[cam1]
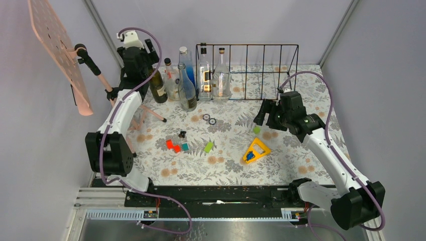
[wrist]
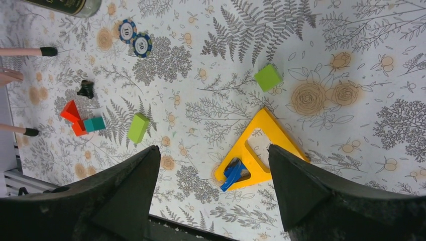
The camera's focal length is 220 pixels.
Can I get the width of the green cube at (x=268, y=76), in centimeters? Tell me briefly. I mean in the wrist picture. It's about 2.7cm across.
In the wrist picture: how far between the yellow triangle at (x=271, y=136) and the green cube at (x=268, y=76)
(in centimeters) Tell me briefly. roughly 7.7cm
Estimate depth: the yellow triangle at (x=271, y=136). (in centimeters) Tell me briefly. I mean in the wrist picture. The camera is 28.8cm from the yellow triangle at (x=271, y=136).
